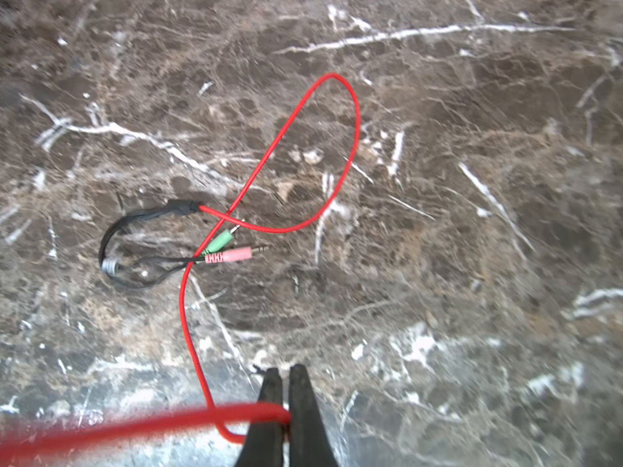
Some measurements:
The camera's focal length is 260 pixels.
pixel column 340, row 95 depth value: 23.1 centimeters
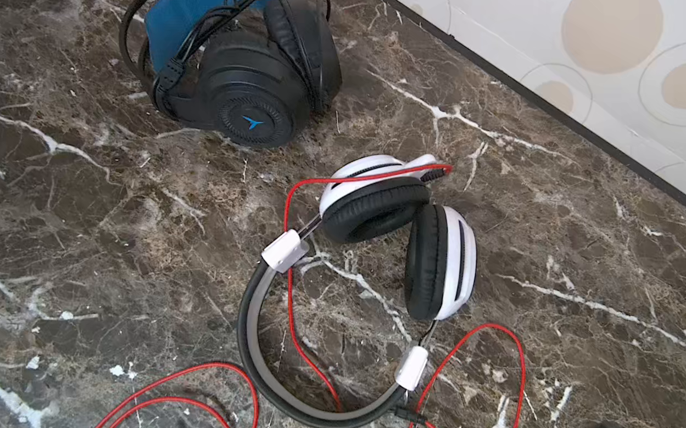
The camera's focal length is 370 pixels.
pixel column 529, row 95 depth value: 47.0 centimeters
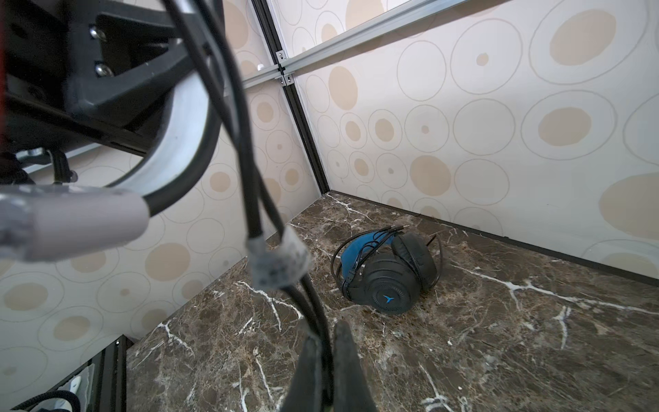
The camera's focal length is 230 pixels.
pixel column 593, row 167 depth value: 35.4 centimeters
